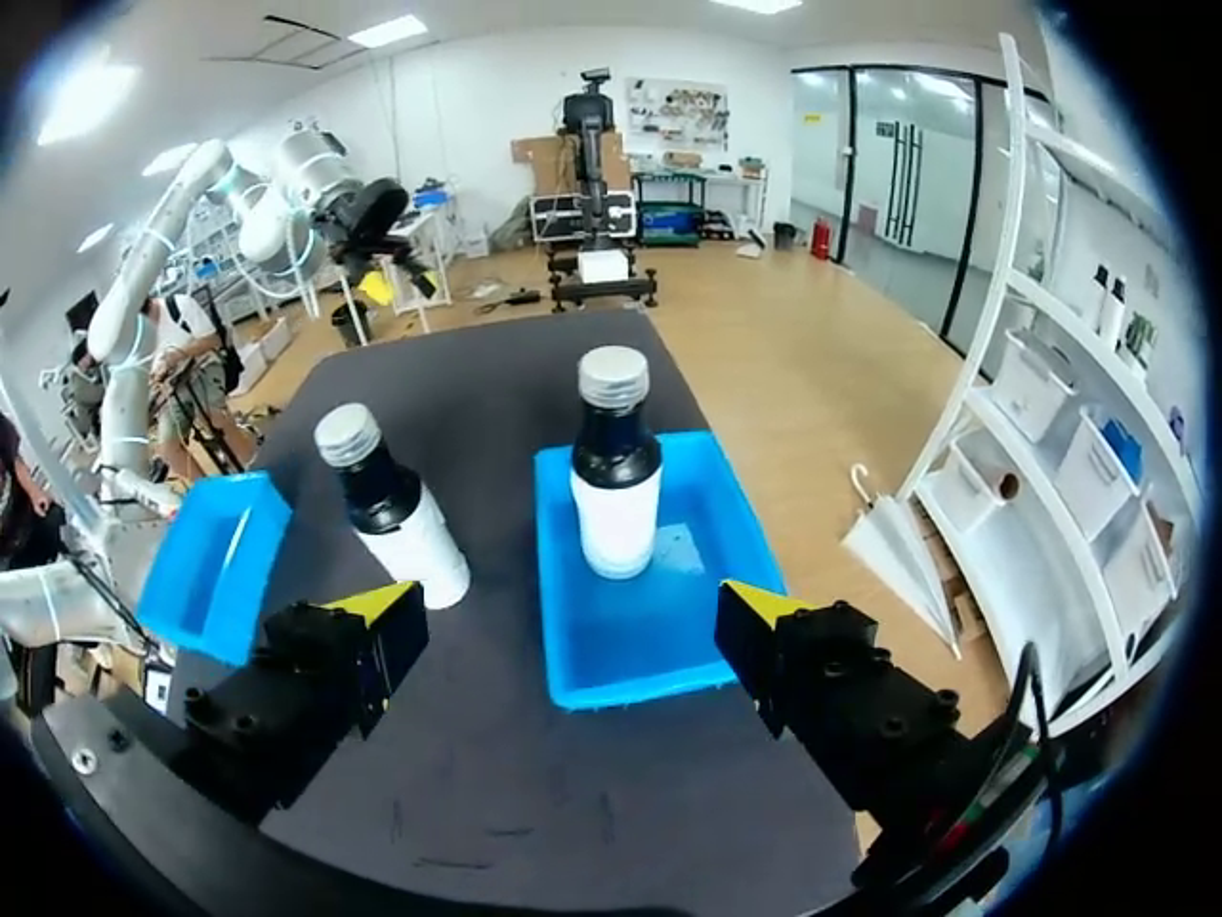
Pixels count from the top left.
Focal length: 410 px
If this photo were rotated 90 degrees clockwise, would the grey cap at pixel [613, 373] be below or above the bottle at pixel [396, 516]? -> below
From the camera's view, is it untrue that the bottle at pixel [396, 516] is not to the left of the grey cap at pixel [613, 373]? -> yes
